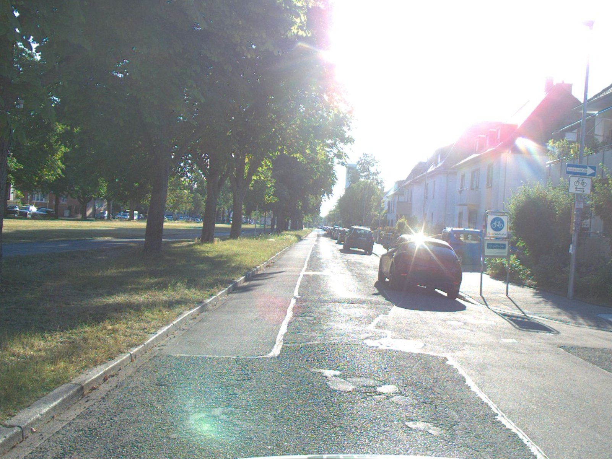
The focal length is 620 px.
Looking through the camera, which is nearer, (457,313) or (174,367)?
(174,367)

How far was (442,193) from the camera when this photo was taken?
60.3m

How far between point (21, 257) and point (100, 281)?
4030mm

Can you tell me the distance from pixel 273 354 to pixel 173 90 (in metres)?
8.12

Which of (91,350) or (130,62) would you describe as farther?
(130,62)

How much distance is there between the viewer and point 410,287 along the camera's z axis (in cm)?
1729

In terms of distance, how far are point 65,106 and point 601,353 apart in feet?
41.8

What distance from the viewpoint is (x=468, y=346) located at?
26.9ft

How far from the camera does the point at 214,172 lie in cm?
2985

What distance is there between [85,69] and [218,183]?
56.3 ft

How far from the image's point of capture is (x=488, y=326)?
1024cm

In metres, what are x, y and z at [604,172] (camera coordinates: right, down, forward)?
(9.93, -1.80, 20.22)

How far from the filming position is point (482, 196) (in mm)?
44630

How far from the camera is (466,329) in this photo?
9.49 m

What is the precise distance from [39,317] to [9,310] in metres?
0.54

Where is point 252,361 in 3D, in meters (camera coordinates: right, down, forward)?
(-0.62, 1.44, 7.11)

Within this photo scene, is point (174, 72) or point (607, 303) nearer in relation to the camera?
point (174, 72)

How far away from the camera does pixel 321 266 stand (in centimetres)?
2430

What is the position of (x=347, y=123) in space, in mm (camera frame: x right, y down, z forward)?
(2497, -6006, 36641)

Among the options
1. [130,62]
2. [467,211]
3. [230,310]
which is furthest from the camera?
[467,211]

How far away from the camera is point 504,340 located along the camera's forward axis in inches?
345

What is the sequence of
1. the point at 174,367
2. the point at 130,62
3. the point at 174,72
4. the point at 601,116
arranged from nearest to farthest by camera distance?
the point at 174,367 < the point at 130,62 < the point at 174,72 < the point at 601,116

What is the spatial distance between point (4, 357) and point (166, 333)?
2.69 m
